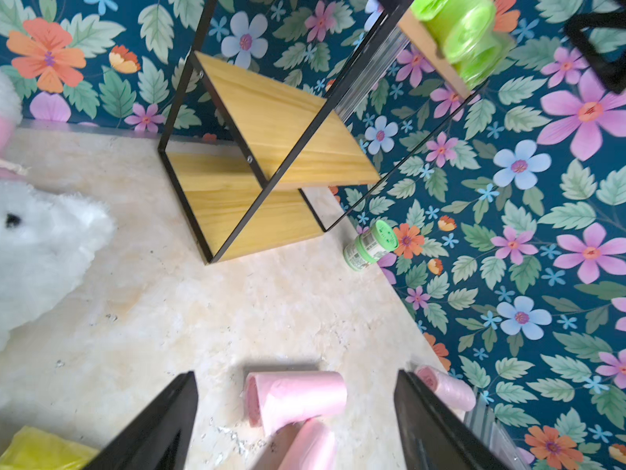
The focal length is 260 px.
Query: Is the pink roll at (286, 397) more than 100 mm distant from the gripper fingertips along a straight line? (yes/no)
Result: Yes
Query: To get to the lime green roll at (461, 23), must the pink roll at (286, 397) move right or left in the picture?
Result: Right
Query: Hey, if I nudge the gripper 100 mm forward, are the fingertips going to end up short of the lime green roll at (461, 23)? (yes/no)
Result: Yes
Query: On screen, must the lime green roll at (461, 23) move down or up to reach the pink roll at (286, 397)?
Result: Down
